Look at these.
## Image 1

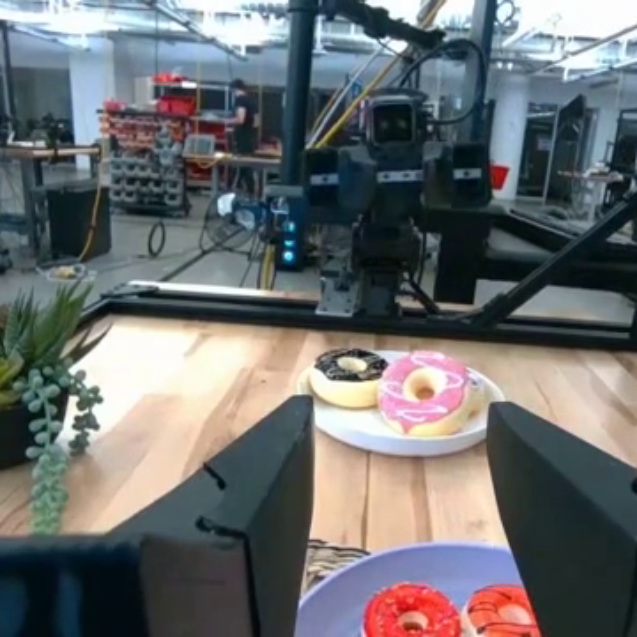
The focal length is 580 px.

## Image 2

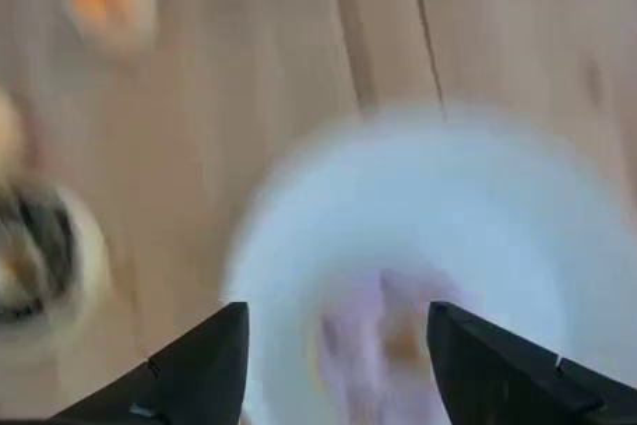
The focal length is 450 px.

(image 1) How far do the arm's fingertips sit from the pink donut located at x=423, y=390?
17.2 inches
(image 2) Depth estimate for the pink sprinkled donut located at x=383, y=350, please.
8.9 inches
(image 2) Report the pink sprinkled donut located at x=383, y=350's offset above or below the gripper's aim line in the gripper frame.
Down by 2.8 inches
